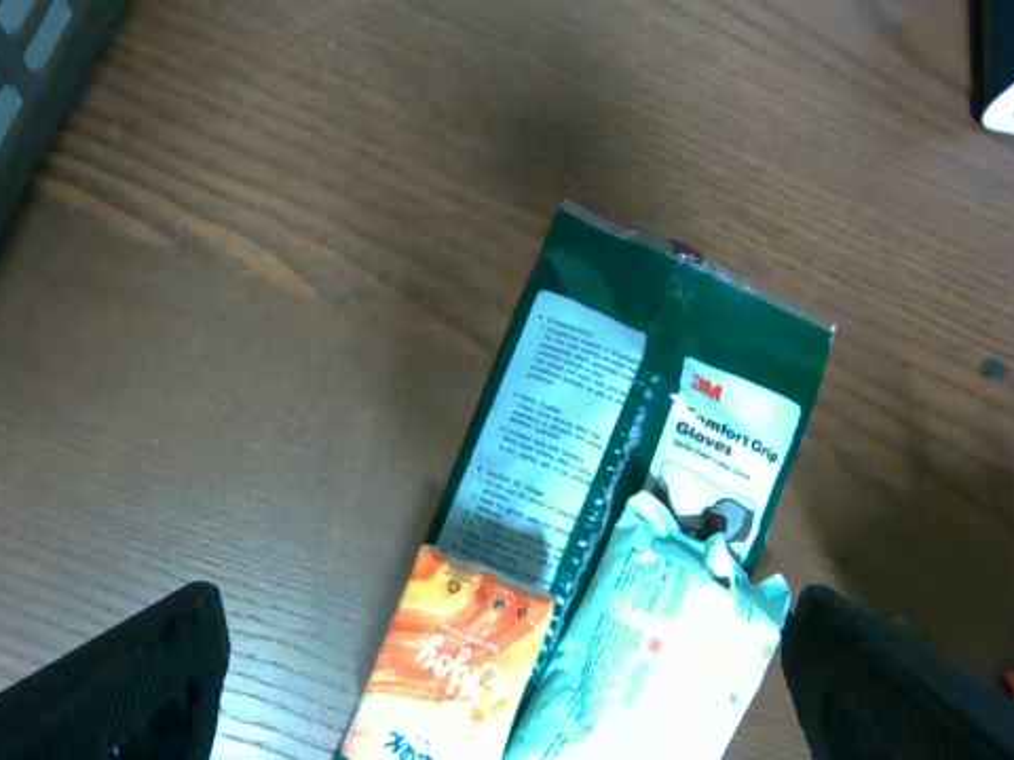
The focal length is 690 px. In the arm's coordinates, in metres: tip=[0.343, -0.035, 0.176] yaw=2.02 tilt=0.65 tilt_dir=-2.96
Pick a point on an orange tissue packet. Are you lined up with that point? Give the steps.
Orange tissue packet: pixel (470, 619)
Going straight down, the gripper lands at: (407, 540)
Offset right in the image ~ 0.020 m
Offset up in the image ~ -0.024 m
Image right, in the arm's axes = (cos(yaw), sin(yaw)) = (cos(2.02), sin(2.02)) = (-0.434, 0.901)
Image up, in the arm's axes = (-sin(yaw), cos(yaw)) = (-0.901, -0.434)
Move = offset right * image right + offset up * image up = 0.020 * (-0.434, 0.901) + (-0.024) * (-0.901, -0.434) = (0.013, 0.028) m
New position = tip + move = (0.343, -0.035) + (0.013, 0.028) = (0.356, -0.007) m
Distance to move = sqrt(0.013**2 + 0.028**2) = 0.031 m
Lined up (within 0.02 m)? 0.031 >= 0.02, so no
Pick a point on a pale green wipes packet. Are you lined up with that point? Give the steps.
Pale green wipes packet: pixel (668, 647)
Going straight down, the gripper lands at: (407, 540)
Offset right in the image ~ 0.092 m
Offset up in the image ~ -0.035 m
Image right, in the arm's axes = (cos(yaw), sin(yaw)) = (cos(2.02), sin(2.02)) = (-0.434, 0.901)
Image up, in the arm's axes = (-sin(yaw), cos(yaw)) = (-0.901, -0.434)
Move = offset right * image right + offset up * image up = 0.092 * (-0.434, 0.901) + (-0.035) * (-0.901, -0.434) = (-0.008, 0.098) m
New position = tip + move = (0.343, -0.035) + (-0.008, 0.098) = (0.335, 0.063) m
Distance to move = sqrt((-0.008)**2 + 0.098**2) = 0.098 m
Lined up (within 0.02 m)? 0.098 >= 0.02, so no
